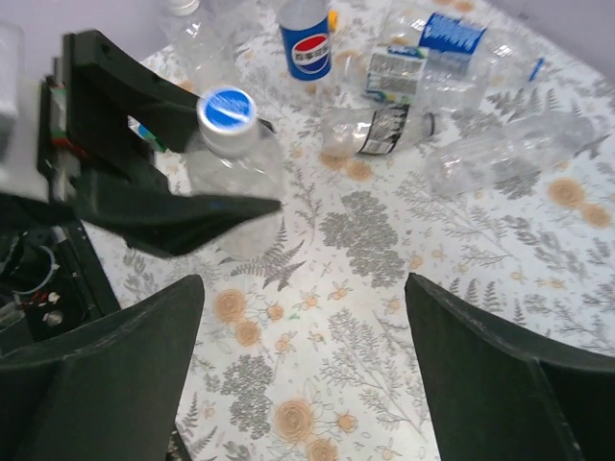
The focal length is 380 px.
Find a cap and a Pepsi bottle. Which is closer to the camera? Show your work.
Cap: pixel (227, 117), depth ≈ 19.4 cm
Pepsi bottle: pixel (302, 18), depth ≈ 40.9 cm
Depths: 19.4 < 40.9
Answer: cap
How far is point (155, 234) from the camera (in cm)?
22.1
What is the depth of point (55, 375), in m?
0.06
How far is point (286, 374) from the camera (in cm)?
41.0
